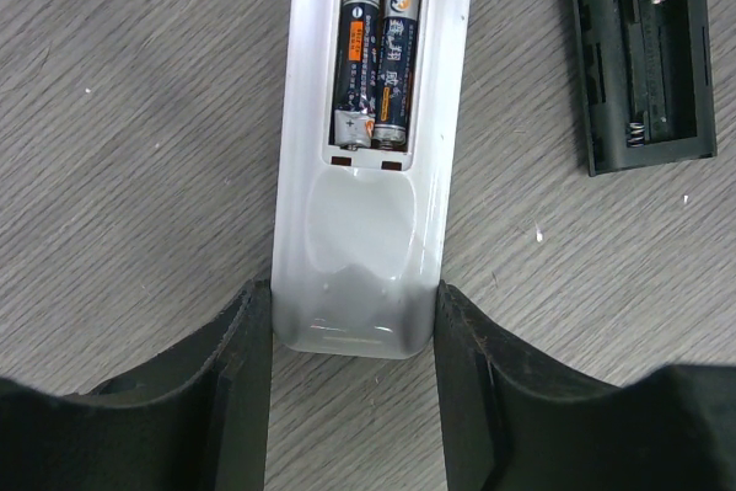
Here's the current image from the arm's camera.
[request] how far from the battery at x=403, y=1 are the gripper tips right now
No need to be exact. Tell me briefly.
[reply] Approximately 84 millimeters.
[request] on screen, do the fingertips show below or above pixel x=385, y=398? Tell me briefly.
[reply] In the image, the fingertips are above pixel x=385, y=398.
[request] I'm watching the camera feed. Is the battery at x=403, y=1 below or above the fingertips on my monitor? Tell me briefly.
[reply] The battery at x=403, y=1 appears above the fingertips in the picture.
